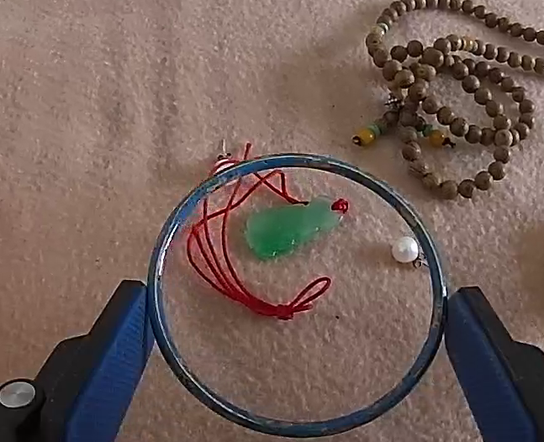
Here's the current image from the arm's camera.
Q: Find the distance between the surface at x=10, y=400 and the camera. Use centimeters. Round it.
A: Somewhere near 7 centimeters.
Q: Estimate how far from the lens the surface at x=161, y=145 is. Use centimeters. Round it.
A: Its depth is about 17 centimeters.
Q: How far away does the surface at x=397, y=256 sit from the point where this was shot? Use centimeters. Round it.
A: 16 centimeters.
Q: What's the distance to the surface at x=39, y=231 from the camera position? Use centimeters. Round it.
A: It's about 16 centimeters away.
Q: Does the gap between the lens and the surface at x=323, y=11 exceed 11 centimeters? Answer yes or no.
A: Yes.
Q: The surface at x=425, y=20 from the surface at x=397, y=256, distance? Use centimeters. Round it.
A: Approximately 11 centimeters.
